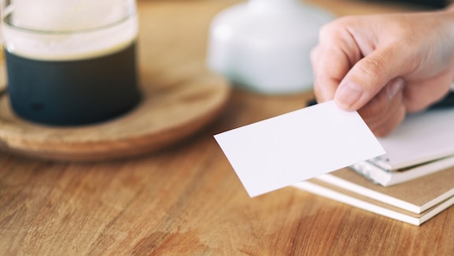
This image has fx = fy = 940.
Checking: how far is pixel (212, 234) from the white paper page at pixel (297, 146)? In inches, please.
Approximately 2.9 in

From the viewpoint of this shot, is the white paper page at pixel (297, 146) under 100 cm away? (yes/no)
Yes

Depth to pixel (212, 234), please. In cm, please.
Approximately 56.7 cm

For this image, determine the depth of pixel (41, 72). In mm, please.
Approximately 638 mm

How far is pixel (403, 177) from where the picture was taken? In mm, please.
Approximately 598 mm

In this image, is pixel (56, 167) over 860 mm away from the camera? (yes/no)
No

